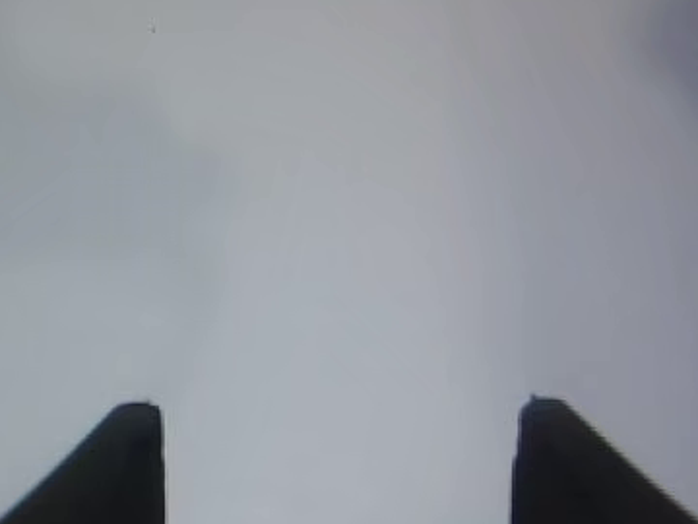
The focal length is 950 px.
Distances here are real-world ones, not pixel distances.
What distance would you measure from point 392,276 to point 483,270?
0.114ft

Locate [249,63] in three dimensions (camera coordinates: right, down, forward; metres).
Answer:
(-0.040, -0.080, 0.381)

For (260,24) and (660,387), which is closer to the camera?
(660,387)

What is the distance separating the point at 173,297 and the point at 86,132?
7.9 cm

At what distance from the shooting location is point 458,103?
0.366 m

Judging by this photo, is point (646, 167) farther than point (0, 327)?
No

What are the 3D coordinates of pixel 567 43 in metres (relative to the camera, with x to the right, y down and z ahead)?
(0.082, -0.082, 0.359)

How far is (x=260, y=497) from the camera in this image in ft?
1.232

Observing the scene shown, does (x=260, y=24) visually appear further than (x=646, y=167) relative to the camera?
Yes

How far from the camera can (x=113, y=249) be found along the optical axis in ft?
1.275

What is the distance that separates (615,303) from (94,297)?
20.5 cm

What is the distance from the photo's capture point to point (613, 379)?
35.4cm

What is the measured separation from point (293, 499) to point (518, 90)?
0.588 ft

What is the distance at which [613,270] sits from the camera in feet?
1.164

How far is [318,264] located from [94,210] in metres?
0.098

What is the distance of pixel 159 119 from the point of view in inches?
15.23

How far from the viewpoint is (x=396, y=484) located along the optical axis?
14.43 inches

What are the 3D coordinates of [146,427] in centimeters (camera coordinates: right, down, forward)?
(-2.3, 1.9, 10.9)

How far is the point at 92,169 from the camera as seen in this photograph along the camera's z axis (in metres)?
0.391

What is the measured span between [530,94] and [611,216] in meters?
0.055

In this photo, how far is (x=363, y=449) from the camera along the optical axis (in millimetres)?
369
